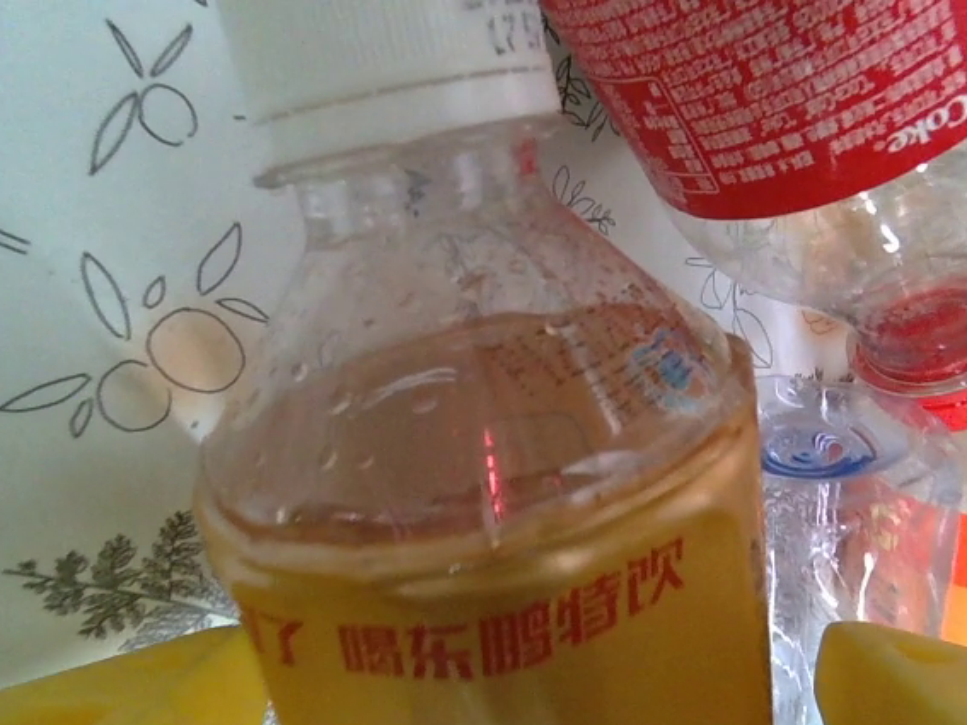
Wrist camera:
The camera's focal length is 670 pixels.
Input: I need to line up with the yellow-labelled bottle seen at column 505, row 563. How far sideways?
Output: left 4 millimeters
Input: Test item: indicate whether the red-labelled Coke bottle seen at column 795, row 103 is located left or right of the gripper.
A) right
B) left
Output: A
Input: In the wrist image, what vertical offset does the yellow-labelled bottle seen at column 505, row 563 have from the end effector's pointing axis?
A) up 35 millimeters
B) down 35 millimeters
Output: A
